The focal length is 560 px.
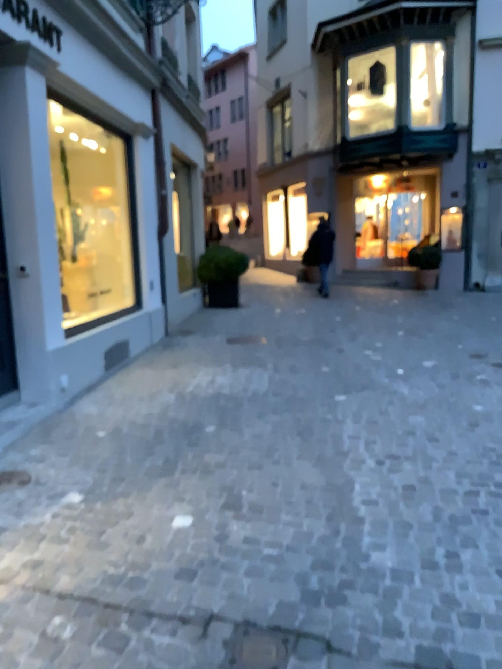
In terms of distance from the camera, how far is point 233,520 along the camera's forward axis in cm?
261

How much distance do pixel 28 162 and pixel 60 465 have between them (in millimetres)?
2251

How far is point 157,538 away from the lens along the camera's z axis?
2.46 m

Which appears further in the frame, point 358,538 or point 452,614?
point 358,538

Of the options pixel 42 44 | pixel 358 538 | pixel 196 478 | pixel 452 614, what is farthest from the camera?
pixel 42 44

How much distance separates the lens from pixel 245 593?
2086mm

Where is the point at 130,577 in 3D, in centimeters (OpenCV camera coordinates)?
(-46, 96, 218)

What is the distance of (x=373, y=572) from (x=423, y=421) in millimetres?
1907

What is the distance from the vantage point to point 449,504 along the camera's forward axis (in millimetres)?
2748

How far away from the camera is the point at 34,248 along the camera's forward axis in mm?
4215

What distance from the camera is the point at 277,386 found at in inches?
191

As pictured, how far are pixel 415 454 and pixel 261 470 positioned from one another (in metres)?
0.94

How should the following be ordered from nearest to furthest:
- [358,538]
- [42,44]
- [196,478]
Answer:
[358,538], [196,478], [42,44]

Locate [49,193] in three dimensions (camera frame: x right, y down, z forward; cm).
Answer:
(-153, -102, 431)

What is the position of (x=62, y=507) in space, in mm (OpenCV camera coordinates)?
(-910, 875, 2748)

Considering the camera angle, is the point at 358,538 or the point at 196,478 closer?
the point at 358,538

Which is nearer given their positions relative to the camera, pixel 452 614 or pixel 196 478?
pixel 452 614

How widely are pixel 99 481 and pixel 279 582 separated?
1285 mm

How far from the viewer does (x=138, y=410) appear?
4.22 meters

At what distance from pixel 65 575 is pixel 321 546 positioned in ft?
3.41

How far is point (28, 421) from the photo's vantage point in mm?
3971

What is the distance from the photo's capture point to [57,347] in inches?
173

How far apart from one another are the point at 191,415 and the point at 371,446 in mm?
1330
